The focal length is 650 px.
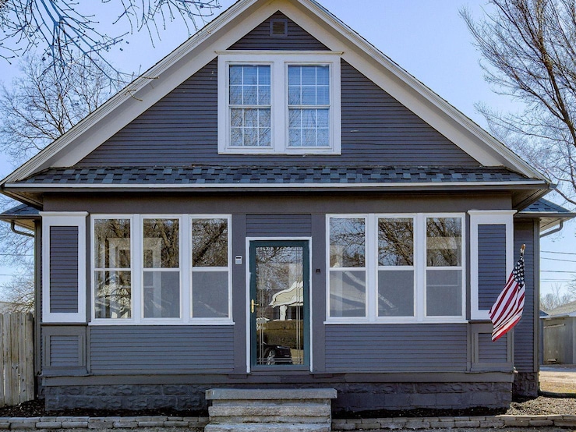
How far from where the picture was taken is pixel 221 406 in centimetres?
853

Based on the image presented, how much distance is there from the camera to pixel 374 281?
9531 millimetres

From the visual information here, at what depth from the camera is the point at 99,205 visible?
31.1ft

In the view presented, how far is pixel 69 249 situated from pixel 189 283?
1.80m

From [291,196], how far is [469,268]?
9.21 feet

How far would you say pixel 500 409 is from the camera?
9.31m

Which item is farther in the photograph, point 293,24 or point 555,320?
point 555,320

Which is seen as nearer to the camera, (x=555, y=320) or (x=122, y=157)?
(x=122, y=157)

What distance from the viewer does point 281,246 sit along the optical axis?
961cm

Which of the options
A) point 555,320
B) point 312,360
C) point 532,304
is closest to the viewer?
point 312,360

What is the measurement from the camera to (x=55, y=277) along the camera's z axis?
30.7 feet

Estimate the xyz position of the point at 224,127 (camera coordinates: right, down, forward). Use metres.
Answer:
(-0.96, -1.34, 9.81)

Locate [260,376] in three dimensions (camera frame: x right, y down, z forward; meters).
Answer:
(-0.40, 2.32, 9.38)

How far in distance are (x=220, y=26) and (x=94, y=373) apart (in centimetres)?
538

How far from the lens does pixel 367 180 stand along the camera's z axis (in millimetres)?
9287

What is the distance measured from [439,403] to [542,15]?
8.05 metres

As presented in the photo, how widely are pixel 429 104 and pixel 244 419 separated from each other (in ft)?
17.3

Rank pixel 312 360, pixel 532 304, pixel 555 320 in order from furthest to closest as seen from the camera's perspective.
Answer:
1. pixel 555 320
2. pixel 532 304
3. pixel 312 360

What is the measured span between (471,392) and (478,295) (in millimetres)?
1422

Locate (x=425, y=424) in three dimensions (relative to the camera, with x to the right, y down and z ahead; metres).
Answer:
(1.83, 2.76, 8.58)

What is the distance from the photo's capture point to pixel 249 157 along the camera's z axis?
977 centimetres

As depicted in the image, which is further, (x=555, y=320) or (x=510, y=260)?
(x=555, y=320)

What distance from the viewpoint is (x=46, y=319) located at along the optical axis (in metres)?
9.34
